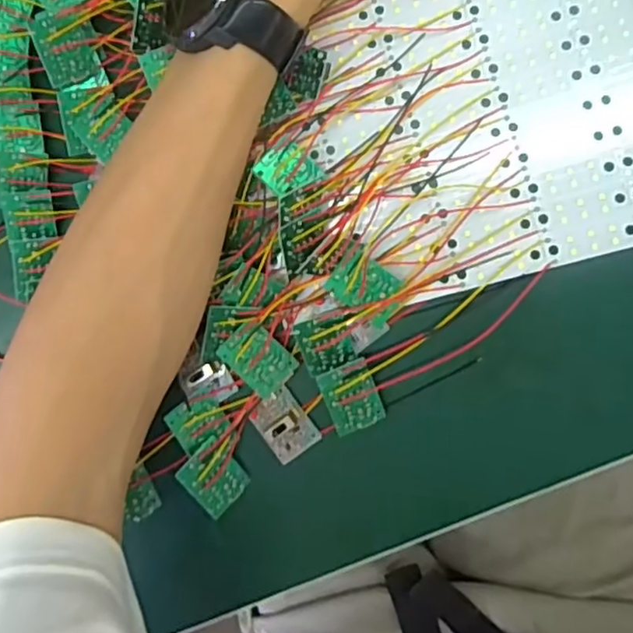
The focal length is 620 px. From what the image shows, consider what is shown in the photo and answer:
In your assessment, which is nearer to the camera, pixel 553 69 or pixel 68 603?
pixel 68 603

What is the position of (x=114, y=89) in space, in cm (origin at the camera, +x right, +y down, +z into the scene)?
(-10.9, -12.4, 31.3)

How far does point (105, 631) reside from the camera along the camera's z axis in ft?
0.862

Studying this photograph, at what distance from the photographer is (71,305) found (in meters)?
0.261

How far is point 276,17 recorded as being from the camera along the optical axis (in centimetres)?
25.0

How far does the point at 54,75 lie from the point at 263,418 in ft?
0.693

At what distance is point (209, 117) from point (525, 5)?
0.173 meters

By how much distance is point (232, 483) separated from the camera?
351 millimetres

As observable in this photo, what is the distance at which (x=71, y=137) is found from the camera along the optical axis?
1.038 ft

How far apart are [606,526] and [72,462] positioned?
364 millimetres

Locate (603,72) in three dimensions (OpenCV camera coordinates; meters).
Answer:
(0.143, -0.122, 0.294)

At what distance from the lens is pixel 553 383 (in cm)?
33.5

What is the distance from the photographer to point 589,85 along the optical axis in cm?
29.6

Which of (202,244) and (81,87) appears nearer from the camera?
(202,244)

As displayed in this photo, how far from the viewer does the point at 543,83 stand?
0.298m

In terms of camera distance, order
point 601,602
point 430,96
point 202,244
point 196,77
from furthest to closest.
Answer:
1. point 601,602
2. point 430,96
3. point 202,244
4. point 196,77

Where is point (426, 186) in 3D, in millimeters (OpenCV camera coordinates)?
(56, -69, 313)

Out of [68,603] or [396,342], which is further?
[396,342]

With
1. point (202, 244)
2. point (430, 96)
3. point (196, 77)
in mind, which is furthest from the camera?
point (430, 96)

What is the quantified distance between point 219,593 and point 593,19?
0.352 metres

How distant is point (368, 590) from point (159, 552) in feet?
0.632

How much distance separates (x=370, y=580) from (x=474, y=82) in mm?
363

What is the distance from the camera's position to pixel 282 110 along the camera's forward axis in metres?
0.294
